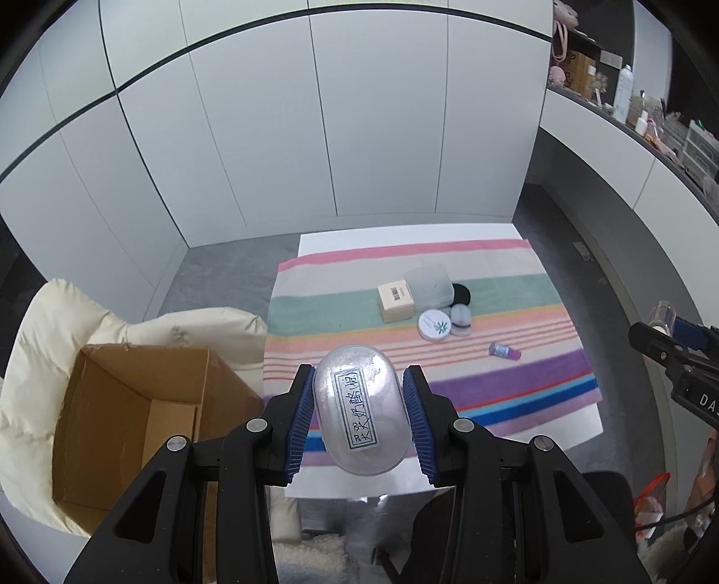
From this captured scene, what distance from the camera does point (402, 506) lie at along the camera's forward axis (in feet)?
2.18

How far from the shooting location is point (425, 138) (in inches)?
39.39

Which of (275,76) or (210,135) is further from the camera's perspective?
(210,135)

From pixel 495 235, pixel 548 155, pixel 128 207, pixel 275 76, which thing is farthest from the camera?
pixel 548 155

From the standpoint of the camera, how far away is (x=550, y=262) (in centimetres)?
117.9

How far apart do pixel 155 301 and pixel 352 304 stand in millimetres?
1189

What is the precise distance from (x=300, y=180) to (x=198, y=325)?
3.167 feet

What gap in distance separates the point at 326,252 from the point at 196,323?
0.32 m

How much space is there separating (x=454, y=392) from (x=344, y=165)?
1.06 meters

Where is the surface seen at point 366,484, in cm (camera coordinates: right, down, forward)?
(1.4, 26.2, 33.7)

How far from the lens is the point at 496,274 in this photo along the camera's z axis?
53.9 cm

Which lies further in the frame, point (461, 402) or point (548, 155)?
point (548, 155)

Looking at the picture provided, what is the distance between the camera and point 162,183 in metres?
1.10

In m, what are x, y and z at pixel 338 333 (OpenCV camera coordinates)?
(-0.033, 0.054, 0.488)

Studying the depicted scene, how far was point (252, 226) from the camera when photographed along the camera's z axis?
1.39 m

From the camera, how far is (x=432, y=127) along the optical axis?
0.95m

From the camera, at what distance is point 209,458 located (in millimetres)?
68
